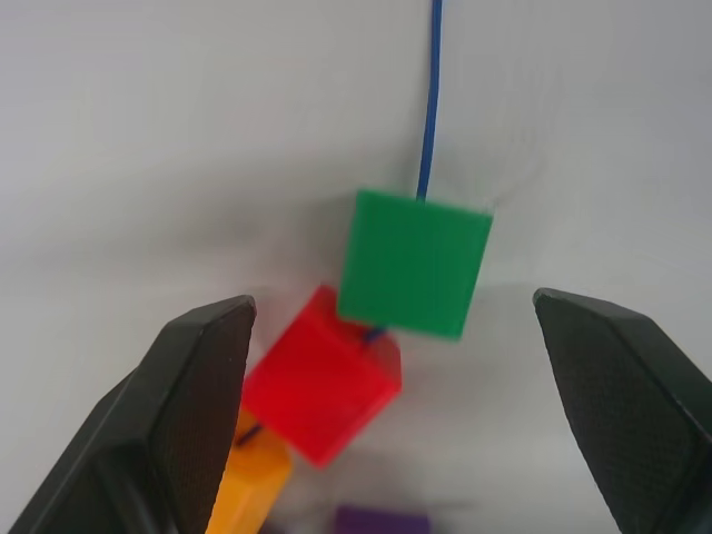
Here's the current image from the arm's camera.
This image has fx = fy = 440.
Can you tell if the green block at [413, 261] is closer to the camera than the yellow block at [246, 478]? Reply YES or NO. YES
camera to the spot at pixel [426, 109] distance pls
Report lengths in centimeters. Looks like 11.8 cm.
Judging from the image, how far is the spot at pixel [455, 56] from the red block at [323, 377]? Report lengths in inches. It comes to 3.6 in.
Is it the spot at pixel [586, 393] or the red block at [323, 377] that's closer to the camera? The spot at pixel [586, 393] is in front.
